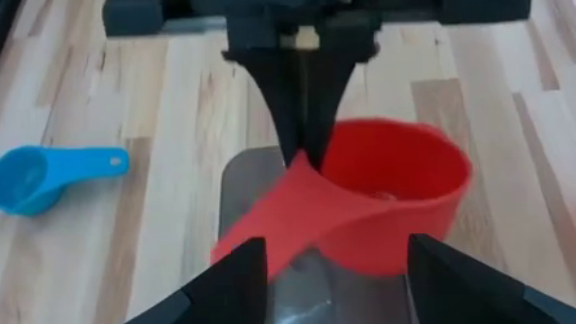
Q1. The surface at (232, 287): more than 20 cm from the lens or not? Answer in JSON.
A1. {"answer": false}

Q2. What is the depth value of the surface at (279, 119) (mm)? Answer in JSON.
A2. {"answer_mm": 207}

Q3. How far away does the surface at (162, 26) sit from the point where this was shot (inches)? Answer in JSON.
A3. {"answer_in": 7.6}

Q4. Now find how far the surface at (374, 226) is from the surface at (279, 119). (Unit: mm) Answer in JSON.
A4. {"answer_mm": 68}

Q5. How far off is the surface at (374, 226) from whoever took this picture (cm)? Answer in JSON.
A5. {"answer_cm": 18.6}

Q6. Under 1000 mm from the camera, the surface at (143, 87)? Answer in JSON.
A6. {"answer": true}

